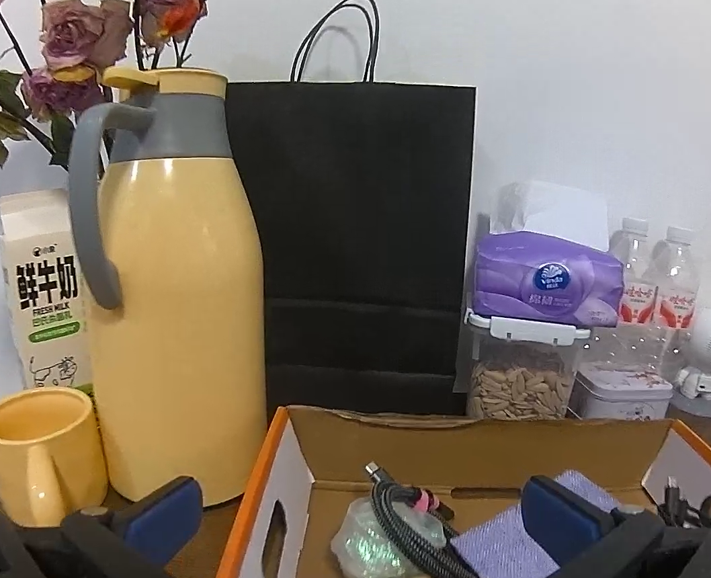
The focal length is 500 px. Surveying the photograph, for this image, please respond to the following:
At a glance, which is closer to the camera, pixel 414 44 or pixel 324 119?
pixel 324 119

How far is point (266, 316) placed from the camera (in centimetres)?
45.7

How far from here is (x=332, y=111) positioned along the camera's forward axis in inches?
16.65

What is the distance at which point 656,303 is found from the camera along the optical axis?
51.2 centimetres

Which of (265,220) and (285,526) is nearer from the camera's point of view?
(285,526)

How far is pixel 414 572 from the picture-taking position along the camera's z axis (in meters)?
0.233

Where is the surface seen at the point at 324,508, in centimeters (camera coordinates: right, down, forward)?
(-2.3, 15.9, 34.2)

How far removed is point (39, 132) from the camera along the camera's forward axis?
398 millimetres

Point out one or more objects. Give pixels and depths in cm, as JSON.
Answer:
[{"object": "dried roses", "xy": [64, 35], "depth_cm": 29.7}, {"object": "cardboard box", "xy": [474, 439], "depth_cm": 35.6}]

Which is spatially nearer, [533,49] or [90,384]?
[90,384]

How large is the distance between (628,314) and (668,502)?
1.054 ft

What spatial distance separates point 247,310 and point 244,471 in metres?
0.121

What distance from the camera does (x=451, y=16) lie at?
0.495 m

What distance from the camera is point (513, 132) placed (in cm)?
52.2

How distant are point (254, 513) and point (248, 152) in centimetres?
31.2

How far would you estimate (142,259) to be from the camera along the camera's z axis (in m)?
0.291

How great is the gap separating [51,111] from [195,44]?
0.598 ft

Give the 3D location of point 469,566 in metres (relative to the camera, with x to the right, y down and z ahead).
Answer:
(0.065, 0.156, 0.249)
